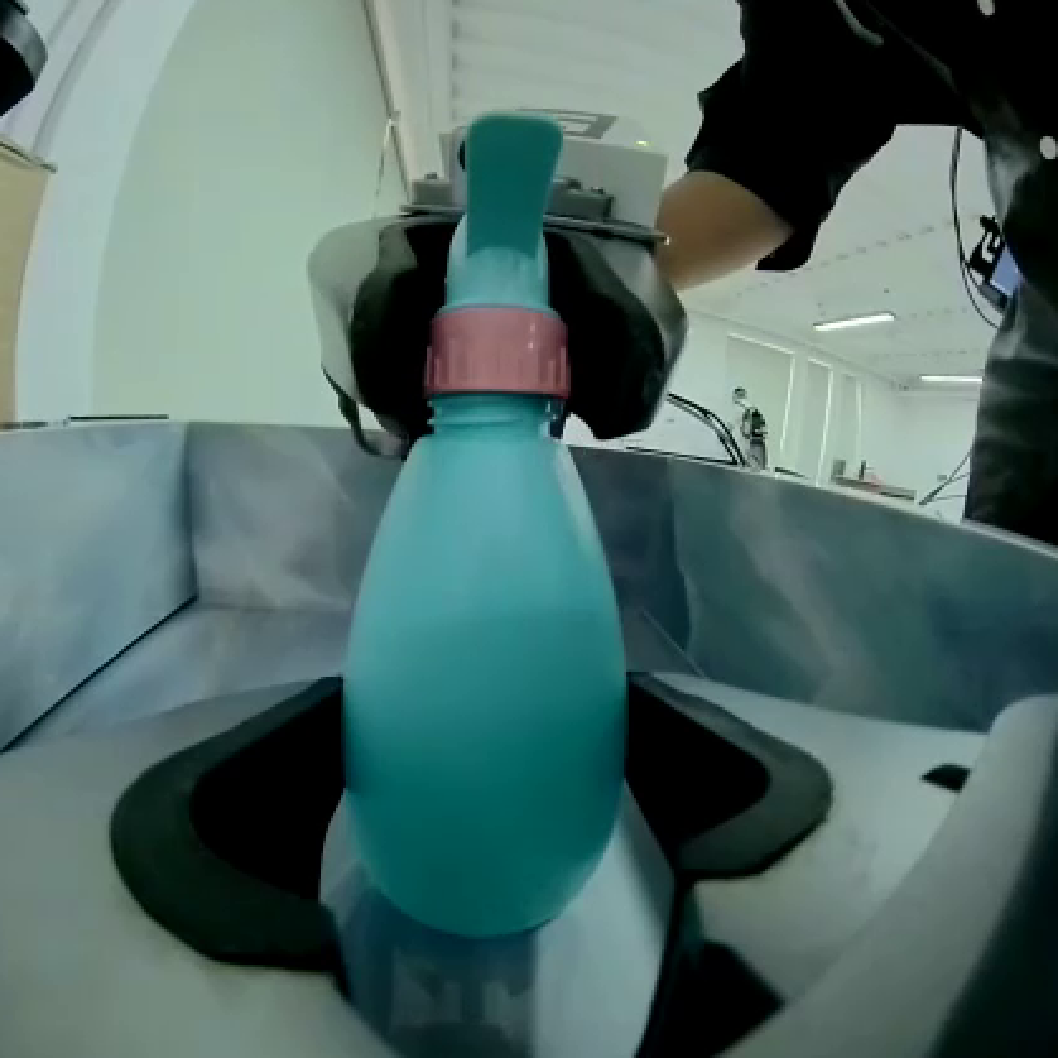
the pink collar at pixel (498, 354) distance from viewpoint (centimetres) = 6.6
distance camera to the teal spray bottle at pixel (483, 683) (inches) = 2.4
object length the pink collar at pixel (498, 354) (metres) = 0.026
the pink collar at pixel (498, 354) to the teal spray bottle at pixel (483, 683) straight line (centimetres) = 5.8
